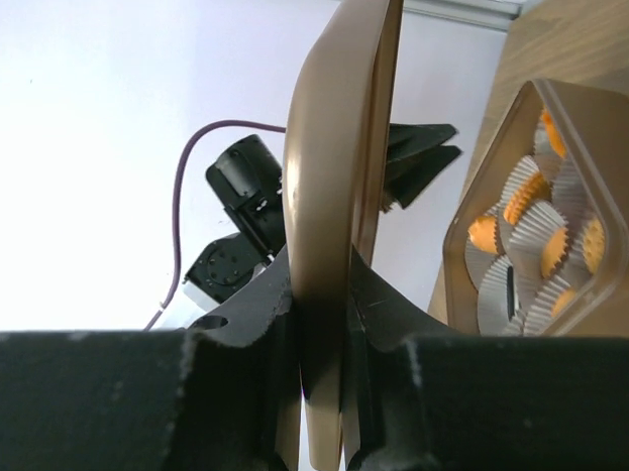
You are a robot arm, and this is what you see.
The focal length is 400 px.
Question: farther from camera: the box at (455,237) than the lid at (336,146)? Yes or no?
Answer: yes

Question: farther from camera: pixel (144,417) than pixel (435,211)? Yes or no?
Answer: no

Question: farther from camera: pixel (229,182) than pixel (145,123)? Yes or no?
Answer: no

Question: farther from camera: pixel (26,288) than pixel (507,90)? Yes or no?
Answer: yes

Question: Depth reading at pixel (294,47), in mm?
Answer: 612 mm

